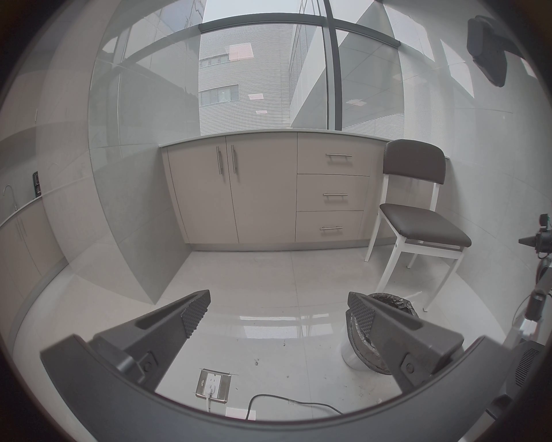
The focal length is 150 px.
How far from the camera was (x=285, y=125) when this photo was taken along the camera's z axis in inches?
44.91

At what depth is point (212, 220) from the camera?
0.908 metres

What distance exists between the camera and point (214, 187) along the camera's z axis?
813 millimetres

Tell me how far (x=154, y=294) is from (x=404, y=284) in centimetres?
145.3

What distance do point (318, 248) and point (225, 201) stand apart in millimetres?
735

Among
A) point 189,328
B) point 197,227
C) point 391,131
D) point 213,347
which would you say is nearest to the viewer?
point 189,328

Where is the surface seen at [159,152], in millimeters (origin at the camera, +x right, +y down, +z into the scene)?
(-680, -401, 681)

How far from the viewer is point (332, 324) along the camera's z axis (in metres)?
0.564

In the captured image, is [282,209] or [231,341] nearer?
[231,341]

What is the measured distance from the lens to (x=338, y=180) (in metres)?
0.800

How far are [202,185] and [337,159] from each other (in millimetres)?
781

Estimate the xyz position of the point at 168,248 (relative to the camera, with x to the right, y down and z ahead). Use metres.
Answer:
(-0.668, 0.168, 0.797)

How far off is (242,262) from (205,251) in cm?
34.0

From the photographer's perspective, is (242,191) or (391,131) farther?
(391,131)

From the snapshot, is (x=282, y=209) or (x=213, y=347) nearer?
(x=213, y=347)

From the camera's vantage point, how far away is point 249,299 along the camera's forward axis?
28.00 inches

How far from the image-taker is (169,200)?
818 mm

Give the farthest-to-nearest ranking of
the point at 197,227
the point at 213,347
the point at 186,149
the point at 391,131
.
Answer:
the point at 391,131 → the point at 197,227 → the point at 186,149 → the point at 213,347

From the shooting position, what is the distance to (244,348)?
18.83 inches

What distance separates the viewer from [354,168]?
2.514 ft

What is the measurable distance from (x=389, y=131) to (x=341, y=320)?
1638mm

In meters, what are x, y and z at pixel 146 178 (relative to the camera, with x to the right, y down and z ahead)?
(-0.676, -0.222, 0.607)

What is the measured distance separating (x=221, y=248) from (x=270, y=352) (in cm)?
78.0
